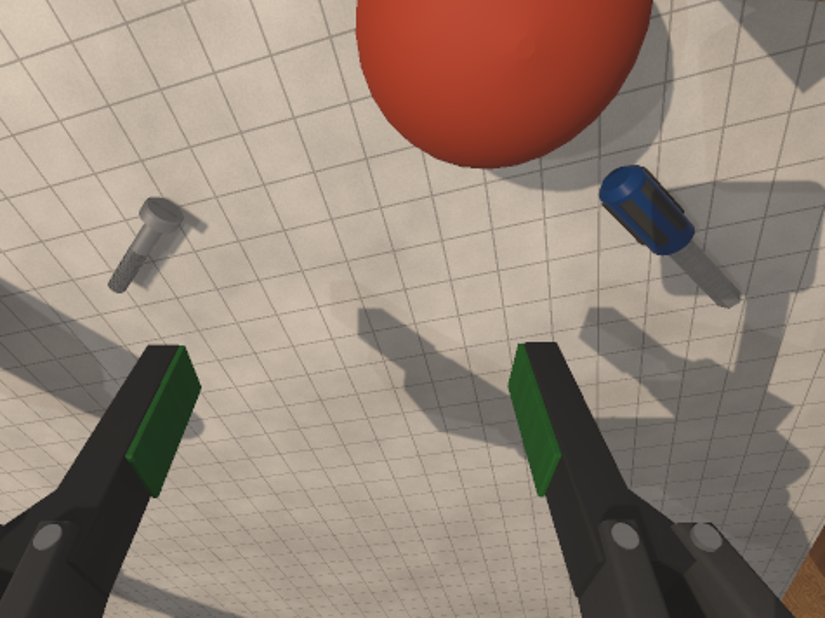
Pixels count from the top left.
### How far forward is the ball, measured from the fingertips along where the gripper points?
around 7 millimeters

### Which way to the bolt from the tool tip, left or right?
left

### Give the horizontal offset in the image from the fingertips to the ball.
right 31 millimeters

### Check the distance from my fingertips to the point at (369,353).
around 100 millimeters

